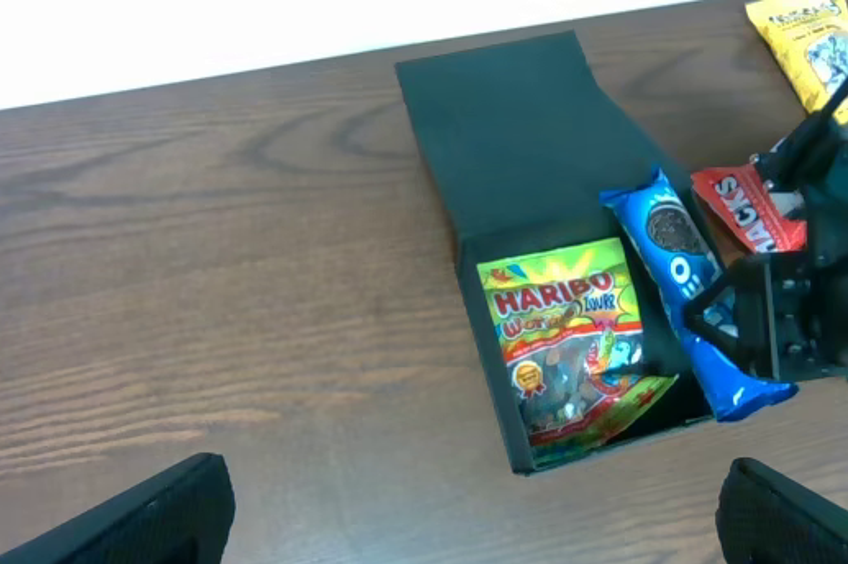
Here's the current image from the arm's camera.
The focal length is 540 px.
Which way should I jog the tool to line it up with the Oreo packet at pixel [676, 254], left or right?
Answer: right
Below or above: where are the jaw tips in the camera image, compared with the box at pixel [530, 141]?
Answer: below
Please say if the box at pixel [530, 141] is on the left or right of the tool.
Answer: right
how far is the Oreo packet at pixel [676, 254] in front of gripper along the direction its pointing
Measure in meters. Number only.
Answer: 0.274
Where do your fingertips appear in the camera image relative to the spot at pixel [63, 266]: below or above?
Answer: below
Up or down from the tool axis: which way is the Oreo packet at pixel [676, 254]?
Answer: down
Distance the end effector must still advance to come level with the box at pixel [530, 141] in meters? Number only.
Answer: 0.431
